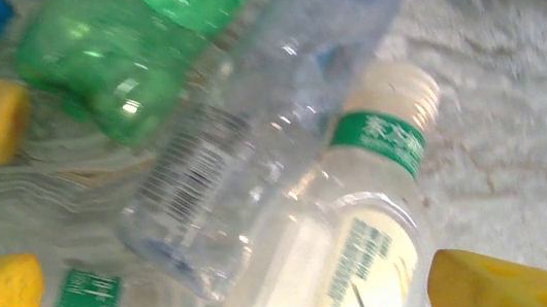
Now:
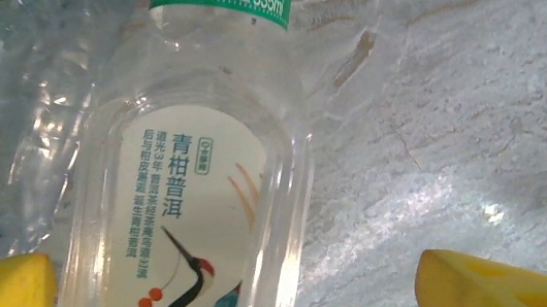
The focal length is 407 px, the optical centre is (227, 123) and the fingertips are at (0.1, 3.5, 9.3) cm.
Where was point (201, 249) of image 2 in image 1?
[371, 306]
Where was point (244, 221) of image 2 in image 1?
[399, 296]
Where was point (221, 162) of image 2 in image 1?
[392, 253]
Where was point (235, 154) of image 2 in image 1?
[401, 251]
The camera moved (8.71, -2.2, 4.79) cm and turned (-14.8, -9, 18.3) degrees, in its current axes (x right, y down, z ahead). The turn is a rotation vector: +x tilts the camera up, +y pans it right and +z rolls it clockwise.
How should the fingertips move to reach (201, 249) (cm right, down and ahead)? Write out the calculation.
Match in image 1: (371, 306)
Lens distortion: small
Without the rotation = (371, 306) rotated by (14.8, 9, -18.3) degrees = (471, 138)
Shift in x = 471 - 201 = 270 px
Pixels from centre = 471 - 227 = 244 px
Depth = (focal length * move right - pixels from centre * move ahead) / shift = (407 * 8.71 - 244 * 4.79) / 270 = (3544.97 - 1168.76) / 270 = 2376.21 / 270 = 8.8 cm
Right of the camera = (x - centre x) * depth / focal length = (201 - 227) * 8.8 / 407 = -0.6 cm
Down from the camera = (y - centre y) * depth / focal length = (249 - 123) * 8.8 / 407 = 2.7 cm
From the fingertips = (right, down, depth) - fingertips = (-0.6, 2.7, 8.8) - (0.1, 3.5, 9.3) = (-0.7, -0.8, -0.5) cm
Would closing now pinch that exact spot? yes
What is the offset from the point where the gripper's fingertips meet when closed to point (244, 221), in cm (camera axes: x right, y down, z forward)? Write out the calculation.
Match in image 1: (399, 296)
Lens distortion: small
Without the rotation = (399, 296) rotated by (14.8, 9, -18.3) degrees = (499, 120)
Shift in x = 499 - 244 = 255 px
Pixels from centre = 499 - 227 = 272 px
Depth = (focal length * move right - pixels from centre * move ahead) / shift = (407 * 8.71 - 272 * 4.79) / 255 = (3544.97 - 1302.88) / 255 = 2242.09 / 255 = 8.8 cm
Right of the camera = (x - centre x) * depth / focal length = (244 - 227) * 8.8 / 407 = 0.4 cm
Down from the camera = (y - centre y) * depth / focal length = (221 - 123) * 8.8 / 407 = 2.1 cm
From the fingertips = (right, down, depth) - fingertips = (0.4, 2.1, 8.8) - (0.1, 3.5, 9.3) = (0.3, -1.4, -0.5) cm
Would closing now pinch that exact spot? maybe
